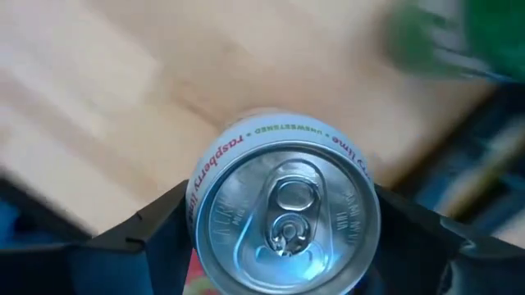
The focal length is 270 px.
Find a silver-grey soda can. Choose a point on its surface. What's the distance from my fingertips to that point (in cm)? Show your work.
Where the fingertips would meet: at (287, 193), depth ≈ 10.9 cm
Silver-grey soda can: at (283, 205), depth ≈ 8.0 cm
Ahead = object depth - fingertip depth = 8.0 - 10.9 = -2.9 cm
Right of the fingertips ≈ -0.4 cm
Down from the fingertips ≈ -0.1 cm
Straight-line distance = √(ahead² + right² + down²) = √((-2.9)² + (-0.4)² + (-0.1)²) = 2.9 cm
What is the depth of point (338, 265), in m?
0.085
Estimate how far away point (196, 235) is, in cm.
7.9
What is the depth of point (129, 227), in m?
0.067
